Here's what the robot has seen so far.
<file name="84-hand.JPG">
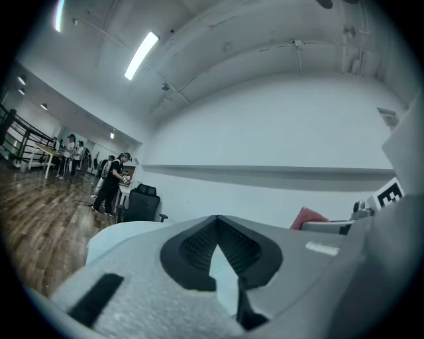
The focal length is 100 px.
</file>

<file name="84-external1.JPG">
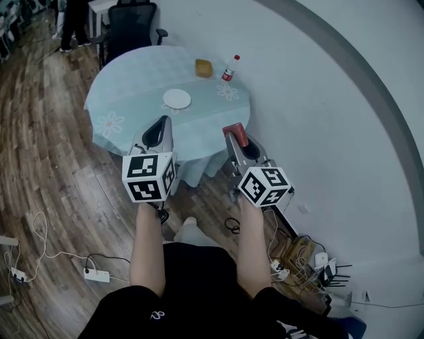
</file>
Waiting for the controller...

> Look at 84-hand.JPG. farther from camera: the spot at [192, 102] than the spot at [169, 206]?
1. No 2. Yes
2
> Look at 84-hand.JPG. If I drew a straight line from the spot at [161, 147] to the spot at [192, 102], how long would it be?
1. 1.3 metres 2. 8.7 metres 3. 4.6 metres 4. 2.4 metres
1
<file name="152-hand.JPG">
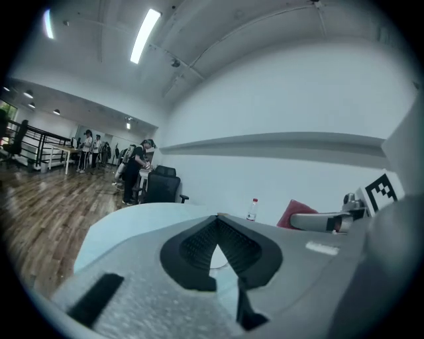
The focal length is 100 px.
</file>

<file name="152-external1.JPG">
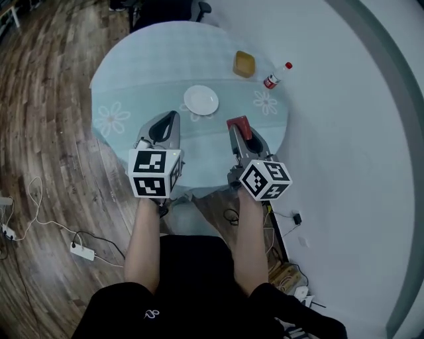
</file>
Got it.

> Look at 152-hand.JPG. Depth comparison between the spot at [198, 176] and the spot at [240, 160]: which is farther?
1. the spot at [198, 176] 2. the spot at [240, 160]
1
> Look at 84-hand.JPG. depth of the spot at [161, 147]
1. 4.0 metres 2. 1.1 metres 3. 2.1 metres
3
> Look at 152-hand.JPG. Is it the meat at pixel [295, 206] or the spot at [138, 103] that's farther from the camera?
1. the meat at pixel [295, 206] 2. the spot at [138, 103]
2
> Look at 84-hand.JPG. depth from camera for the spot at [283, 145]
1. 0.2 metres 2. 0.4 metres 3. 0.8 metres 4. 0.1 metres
3
